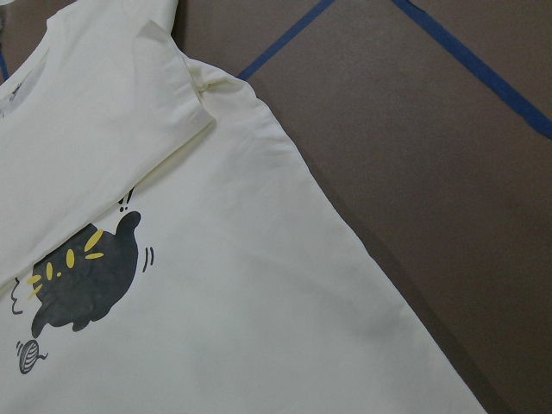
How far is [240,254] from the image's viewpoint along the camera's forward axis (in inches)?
12.10

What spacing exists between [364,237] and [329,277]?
3.6 centimetres

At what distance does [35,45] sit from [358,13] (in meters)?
0.439

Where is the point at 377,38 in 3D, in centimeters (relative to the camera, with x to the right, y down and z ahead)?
(7.6, -12.8, 30.4)

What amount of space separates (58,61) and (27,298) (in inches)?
11.21

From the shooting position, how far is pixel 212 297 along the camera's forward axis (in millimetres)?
308

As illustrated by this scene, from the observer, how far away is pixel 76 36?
19.05 inches

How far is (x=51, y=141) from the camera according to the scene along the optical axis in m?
0.451

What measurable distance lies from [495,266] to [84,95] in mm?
435

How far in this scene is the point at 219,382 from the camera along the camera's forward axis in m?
0.288

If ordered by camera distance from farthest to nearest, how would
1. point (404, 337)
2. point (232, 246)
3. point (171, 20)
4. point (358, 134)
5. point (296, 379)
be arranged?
point (171, 20)
point (232, 246)
point (358, 134)
point (296, 379)
point (404, 337)

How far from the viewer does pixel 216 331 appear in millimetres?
299

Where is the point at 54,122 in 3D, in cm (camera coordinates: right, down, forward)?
(-25.6, -9.7, 45.9)

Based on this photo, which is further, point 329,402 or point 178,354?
point 178,354

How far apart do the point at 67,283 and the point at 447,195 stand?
13.58 inches

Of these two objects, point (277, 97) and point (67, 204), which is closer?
point (277, 97)

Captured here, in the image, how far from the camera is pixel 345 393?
24.9 cm

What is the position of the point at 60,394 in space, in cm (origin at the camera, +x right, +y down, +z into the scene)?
(-19.0, 16.6, 34.9)

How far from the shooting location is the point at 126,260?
14.01 inches

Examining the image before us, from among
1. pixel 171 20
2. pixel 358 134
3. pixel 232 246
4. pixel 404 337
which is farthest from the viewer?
pixel 171 20

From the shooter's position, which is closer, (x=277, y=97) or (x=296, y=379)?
(x=296, y=379)

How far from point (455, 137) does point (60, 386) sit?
0.380 meters

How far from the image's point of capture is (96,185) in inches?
15.52
